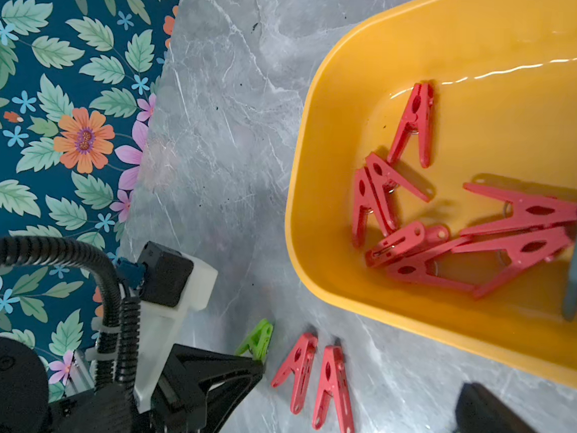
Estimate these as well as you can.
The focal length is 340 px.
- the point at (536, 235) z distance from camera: 175 millimeters
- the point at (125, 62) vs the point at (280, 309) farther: the point at (125, 62)
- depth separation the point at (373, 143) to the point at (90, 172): 331 millimeters
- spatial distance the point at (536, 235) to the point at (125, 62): 654 millimeters
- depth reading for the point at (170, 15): 629 millimeters
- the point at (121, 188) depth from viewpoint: 629 millimeters
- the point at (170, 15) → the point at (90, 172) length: 312 millimeters
